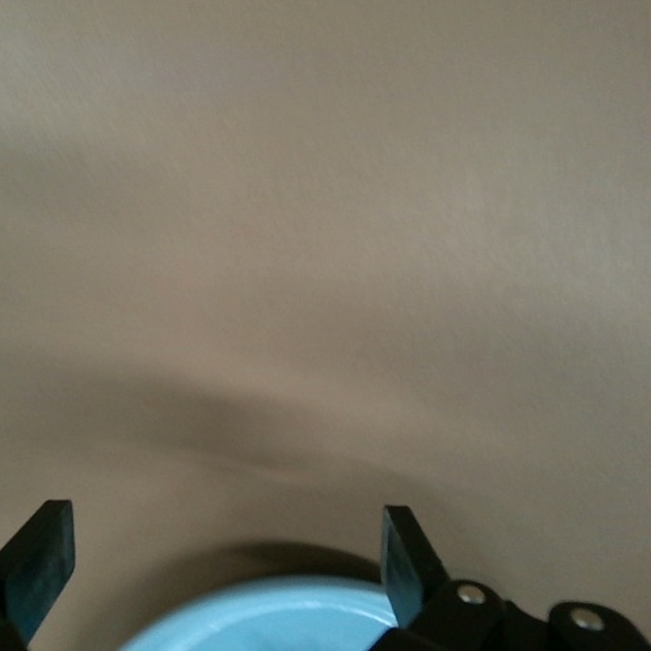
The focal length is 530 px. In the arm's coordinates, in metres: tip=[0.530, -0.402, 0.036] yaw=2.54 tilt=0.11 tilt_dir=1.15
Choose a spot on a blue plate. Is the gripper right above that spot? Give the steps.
Blue plate: at (304, 613)
Going straight down, the gripper lands at: (233, 468)
Gap right in the picture ≈ 0.027 m
Gap up in the picture ≈ -0.064 m
Picture right, in the arm's axes = (cos(yaw), sin(yaw)) = (cos(2.54), sin(2.54)) = (-0.824, 0.566)
Picture up, in the arm's axes = (-sin(yaw), cos(yaw)) = (-0.566, -0.824)
Move = gap right × picture right + gap up × picture up = 0.027 × (-0.824, 0.566) + (-0.064) × (-0.566, -0.824) = (0.014, 0.068) m
New position = tip + move = (0.530, -0.402) + (0.014, 0.068) = (0.544, -0.334) m
Distance to move = √(0.014² + 0.068²) = 0.069 m
Lined up (within 0.02 m)? 0.069 ≥ 0.02, so no
